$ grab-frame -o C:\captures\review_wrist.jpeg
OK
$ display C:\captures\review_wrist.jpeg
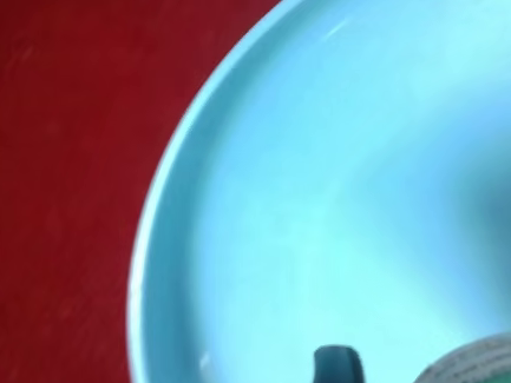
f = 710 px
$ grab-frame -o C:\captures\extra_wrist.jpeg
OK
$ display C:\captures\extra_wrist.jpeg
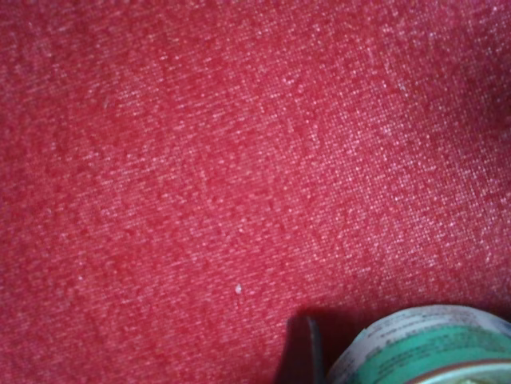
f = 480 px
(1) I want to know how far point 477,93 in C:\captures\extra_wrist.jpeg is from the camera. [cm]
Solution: 10.9 centimetres
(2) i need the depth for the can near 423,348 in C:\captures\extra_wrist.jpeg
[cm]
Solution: 9.9 centimetres
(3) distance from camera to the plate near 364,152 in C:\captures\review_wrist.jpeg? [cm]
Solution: 20.1 centimetres
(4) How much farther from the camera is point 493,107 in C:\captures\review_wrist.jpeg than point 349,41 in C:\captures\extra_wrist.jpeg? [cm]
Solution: 8.8 centimetres
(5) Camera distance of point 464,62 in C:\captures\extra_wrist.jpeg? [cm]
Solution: 10.8 centimetres
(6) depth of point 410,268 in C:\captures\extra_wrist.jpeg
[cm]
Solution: 11.5 centimetres
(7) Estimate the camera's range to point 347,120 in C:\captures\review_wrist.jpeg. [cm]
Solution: 20.0 centimetres
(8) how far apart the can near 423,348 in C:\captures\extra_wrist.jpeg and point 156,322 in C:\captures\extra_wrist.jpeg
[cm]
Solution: 6.2 centimetres
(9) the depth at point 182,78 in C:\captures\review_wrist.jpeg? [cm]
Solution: 20.9 centimetres
